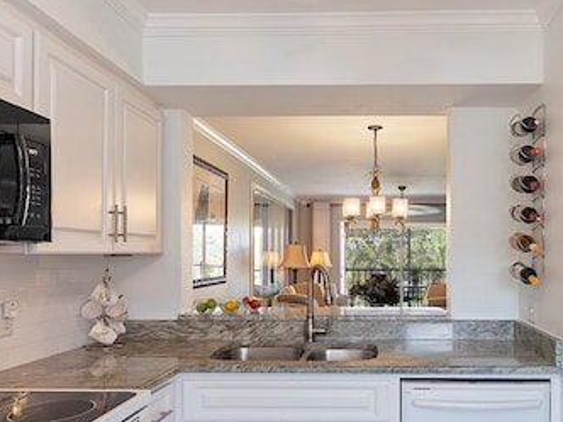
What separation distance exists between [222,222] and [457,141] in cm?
271

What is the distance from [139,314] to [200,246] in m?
1.33

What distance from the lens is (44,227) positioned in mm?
1746

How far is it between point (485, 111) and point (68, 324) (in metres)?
2.26

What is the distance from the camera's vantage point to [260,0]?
7.64ft

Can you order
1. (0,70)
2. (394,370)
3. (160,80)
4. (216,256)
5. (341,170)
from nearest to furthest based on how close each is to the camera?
1. (0,70)
2. (394,370)
3. (160,80)
4. (216,256)
5. (341,170)

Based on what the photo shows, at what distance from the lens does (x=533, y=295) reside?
243 centimetres

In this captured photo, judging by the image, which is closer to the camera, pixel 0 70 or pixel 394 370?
pixel 0 70

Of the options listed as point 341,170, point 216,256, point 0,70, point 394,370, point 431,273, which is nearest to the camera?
point 0,70

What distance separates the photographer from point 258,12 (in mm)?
2442

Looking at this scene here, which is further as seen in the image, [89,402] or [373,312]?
[373,312]

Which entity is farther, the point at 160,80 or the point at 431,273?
the point at 431,273

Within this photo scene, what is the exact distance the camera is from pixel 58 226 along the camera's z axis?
196 centimetres

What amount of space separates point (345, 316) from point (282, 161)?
366cm

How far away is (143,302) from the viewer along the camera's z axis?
2954mm

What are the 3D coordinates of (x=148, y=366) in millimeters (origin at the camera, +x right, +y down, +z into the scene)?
(-519, 626, 2250)

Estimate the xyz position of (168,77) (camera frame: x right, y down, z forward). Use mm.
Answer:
(-484, -589, 2585)

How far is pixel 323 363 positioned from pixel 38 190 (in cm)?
118

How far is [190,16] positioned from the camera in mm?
2524

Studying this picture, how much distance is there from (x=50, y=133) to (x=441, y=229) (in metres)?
8.78

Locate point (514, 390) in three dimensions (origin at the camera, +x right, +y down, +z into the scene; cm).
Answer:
(92, 71, 201)

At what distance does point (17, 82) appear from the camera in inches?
71.3

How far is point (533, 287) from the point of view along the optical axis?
2.44 m
